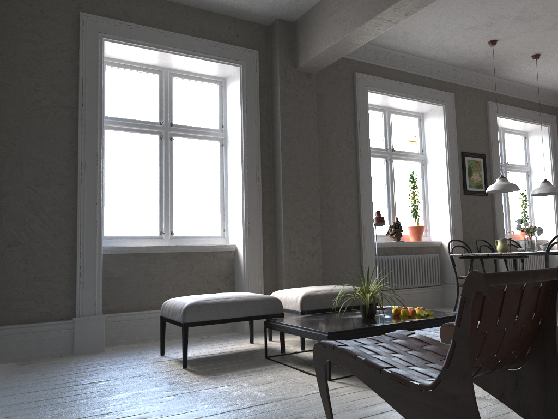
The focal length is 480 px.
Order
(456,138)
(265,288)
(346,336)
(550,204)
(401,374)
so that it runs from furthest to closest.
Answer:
(550,204), (456,138), (265,288), (346,336), (401,374)

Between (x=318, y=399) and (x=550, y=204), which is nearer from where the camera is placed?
(x=318, y=399)

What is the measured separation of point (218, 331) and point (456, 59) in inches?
182

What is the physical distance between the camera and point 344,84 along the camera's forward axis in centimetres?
583

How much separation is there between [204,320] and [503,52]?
16.9ft

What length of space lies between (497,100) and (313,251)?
4.22m

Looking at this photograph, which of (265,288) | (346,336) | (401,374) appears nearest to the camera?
(401,374)

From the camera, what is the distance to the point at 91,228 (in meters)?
4.16

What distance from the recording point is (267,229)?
5.09 metres

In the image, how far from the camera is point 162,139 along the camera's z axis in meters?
5.00

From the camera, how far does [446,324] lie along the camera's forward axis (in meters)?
2.69

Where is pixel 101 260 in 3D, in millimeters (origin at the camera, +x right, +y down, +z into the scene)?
(-1732, 444, 4206)

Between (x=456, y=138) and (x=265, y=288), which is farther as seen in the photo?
(x=456, y=138)

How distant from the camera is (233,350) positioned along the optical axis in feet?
13.1

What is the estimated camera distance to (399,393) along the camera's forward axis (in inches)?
70.2

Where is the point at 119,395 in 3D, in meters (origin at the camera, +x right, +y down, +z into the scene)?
(-1.04, 1.07, 2.78)

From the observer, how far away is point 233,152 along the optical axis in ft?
17.0

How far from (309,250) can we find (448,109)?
10.3 ft

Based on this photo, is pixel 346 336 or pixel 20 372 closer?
pixel 346 336

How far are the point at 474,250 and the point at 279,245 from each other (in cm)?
320

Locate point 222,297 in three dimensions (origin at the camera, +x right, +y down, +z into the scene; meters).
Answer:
(-0.60, 0.68, 3.70)

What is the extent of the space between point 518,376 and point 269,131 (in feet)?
12.6

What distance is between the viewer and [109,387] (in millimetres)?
2977
